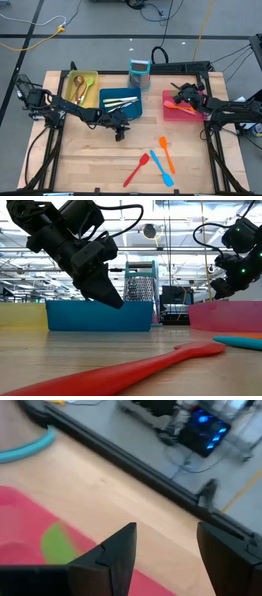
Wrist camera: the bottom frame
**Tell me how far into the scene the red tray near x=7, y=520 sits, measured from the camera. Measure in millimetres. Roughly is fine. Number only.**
187

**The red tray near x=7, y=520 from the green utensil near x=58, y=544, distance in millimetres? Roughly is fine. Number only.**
55

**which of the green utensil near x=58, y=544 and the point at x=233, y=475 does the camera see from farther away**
point at x=233, y=475

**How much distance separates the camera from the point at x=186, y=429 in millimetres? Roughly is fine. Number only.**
2031

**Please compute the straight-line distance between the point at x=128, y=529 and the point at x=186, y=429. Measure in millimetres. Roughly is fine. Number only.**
2211

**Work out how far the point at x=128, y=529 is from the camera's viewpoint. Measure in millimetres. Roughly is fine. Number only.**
93

